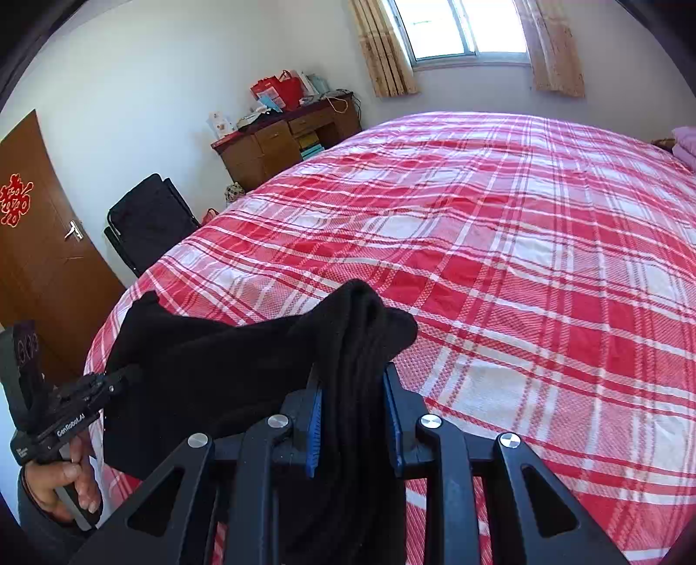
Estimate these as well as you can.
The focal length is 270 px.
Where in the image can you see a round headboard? Not found
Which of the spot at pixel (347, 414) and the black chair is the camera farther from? black chair
